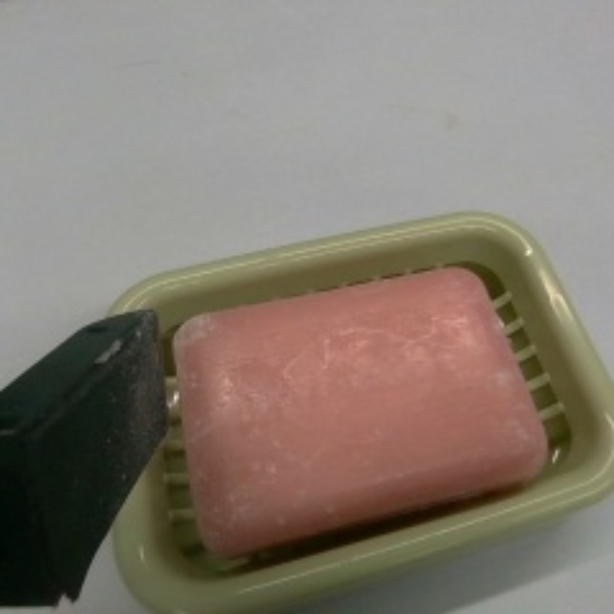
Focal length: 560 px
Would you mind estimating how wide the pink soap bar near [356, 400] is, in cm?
Roughly 5.2 centimetres
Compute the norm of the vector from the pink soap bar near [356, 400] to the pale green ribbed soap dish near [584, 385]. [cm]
Roughly 6.2 centimetres
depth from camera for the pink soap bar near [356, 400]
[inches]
Roughly 4.7 inches
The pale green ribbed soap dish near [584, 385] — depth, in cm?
Roughly 14.0 centimetres
